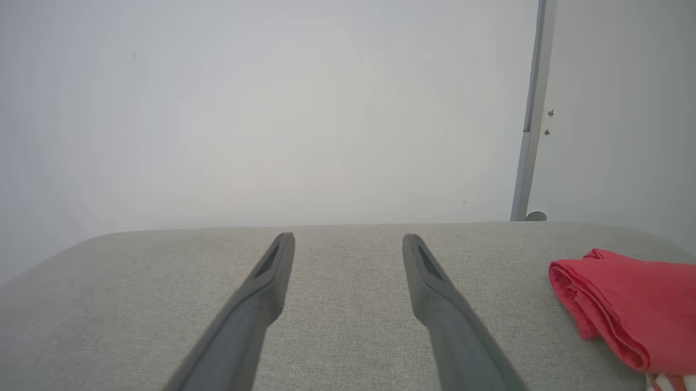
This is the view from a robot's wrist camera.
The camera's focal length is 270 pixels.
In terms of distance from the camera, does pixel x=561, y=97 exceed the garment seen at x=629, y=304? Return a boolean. true
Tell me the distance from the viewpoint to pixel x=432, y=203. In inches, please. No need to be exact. 24 inches
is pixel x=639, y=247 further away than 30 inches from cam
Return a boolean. false
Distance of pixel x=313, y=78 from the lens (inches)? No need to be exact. 21 inches
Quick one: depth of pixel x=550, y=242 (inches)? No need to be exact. 14 inches
